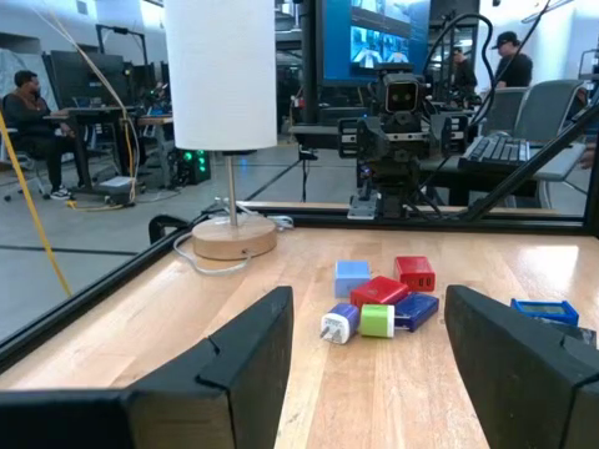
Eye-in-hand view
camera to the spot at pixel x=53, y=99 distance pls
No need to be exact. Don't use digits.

four hundred seventy-six centimetres

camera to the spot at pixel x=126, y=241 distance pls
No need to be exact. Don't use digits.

three hundred thirty-seven centimetres

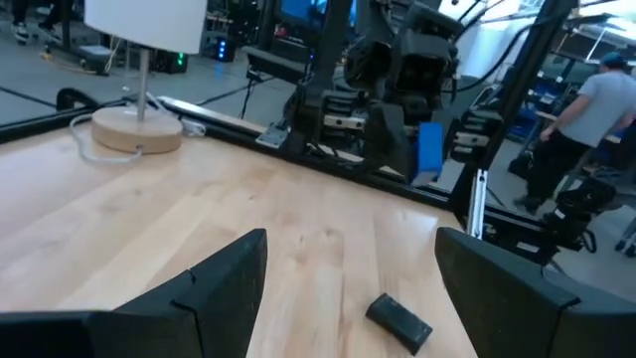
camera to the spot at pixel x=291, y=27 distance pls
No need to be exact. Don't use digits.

one hundred eight centimetres

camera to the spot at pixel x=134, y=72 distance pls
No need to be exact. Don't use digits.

four hundred twenty-one centimetres

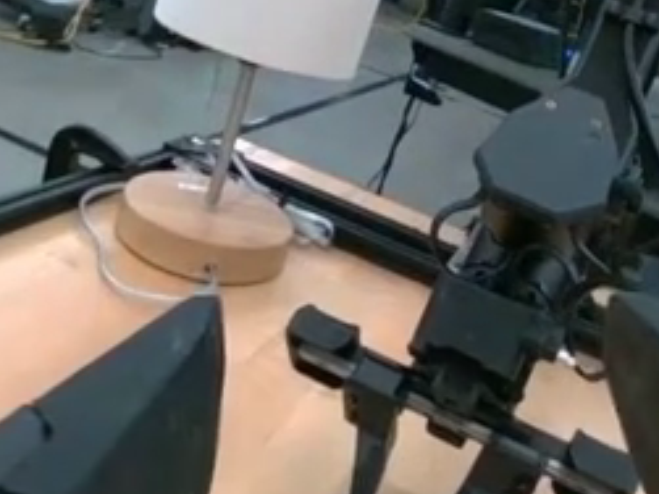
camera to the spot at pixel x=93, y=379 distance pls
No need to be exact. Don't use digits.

eight centimetres

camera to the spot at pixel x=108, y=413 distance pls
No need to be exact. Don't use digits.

eight centimetres

